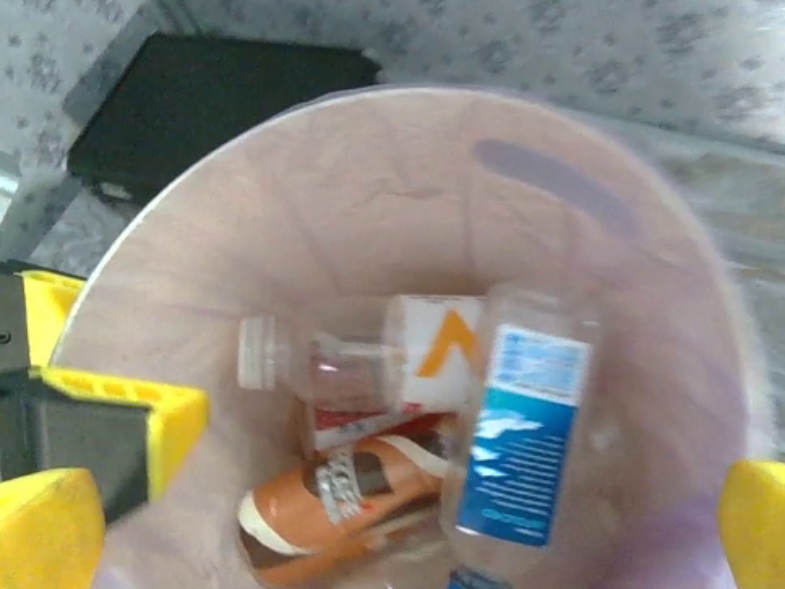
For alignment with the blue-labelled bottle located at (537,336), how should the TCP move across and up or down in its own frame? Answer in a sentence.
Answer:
The alignment correction needed for the blue-labelled bottle located at (537,336) in the gripper's own frame is 5.9 cm to the right and 8.2 cm down.
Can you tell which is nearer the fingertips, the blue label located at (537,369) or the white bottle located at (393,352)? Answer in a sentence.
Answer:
For the blue label versus the white bottle located at (393,352), the item nearer the tool tip is the blue label.
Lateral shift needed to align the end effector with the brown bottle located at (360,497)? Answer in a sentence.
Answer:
The side-to-side move that centers the gripper on the brown bottle located at (360,497) is 2.3 cm to the left.
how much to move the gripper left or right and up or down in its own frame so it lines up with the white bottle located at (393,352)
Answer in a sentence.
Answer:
Aligning the claw with the white bottle located at (393,352) in the gripper frame takes 0.6 cm to the left and 11.8 cm down.
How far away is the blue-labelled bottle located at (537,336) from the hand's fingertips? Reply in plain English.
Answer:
Straight-line range from the fingertips to the blue-labelled bottle located at (537,336): 19.8 cm.
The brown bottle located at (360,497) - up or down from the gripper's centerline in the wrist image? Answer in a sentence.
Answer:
The gripper, to aim squarely at the brown bottle located at (360,497), must move in the image down.
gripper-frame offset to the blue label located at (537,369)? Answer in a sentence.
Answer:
In the end effector's own frame, reaching the blue label located at (537,369) takes a move of 5.8 cm to the right, 9.3 cm down and 16.2 cm forward.
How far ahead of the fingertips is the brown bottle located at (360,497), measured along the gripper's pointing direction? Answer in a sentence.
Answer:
Looking down the gripper's axis, the fingertips are behind the brown bottle located at (360,497) by 17.5 cm.
